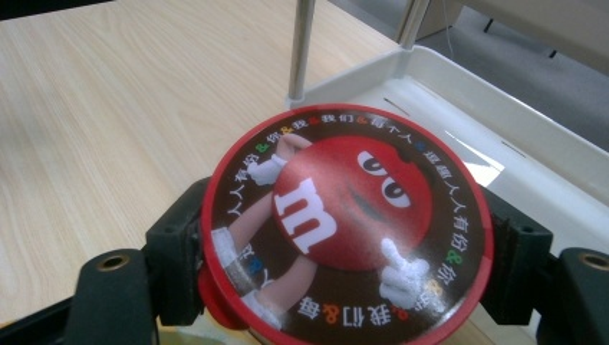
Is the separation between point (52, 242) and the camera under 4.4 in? No
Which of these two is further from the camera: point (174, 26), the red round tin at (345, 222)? point (174, 26)
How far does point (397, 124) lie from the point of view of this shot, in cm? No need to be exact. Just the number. 9
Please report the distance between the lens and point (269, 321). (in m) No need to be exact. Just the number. 0.06
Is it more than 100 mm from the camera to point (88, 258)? Yes
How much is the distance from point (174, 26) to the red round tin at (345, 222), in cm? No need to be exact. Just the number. 49
